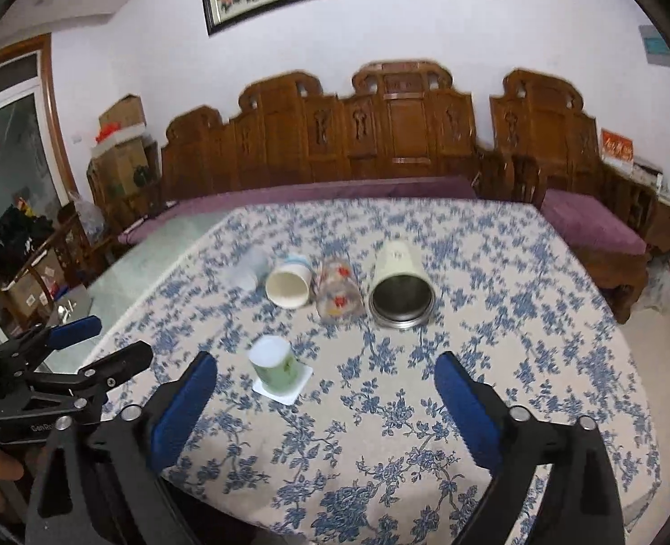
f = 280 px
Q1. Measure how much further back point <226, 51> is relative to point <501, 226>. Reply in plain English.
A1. 66 cm, approximately.

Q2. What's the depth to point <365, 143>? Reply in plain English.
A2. Approximately 134 cm.

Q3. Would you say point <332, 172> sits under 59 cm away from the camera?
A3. Nope

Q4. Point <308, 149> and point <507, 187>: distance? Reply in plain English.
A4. Straight line: 107 cm.

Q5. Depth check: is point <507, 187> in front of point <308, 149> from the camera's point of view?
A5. Yep

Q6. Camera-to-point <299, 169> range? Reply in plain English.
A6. That's 149 cm.

